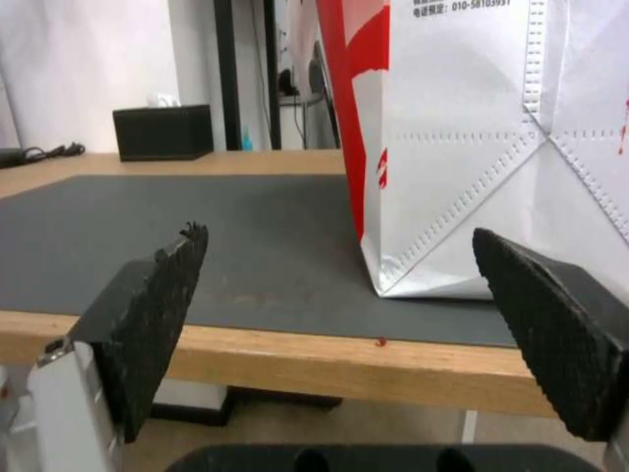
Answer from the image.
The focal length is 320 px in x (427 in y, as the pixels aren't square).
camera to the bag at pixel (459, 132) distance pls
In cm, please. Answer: 22.5 cm
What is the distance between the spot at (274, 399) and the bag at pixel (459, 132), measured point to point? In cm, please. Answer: 120.0 cm
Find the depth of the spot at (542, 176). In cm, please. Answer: 21.6 cm
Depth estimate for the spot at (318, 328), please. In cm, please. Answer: 24.9 cm
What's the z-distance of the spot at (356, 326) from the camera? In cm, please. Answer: 24.8 cm
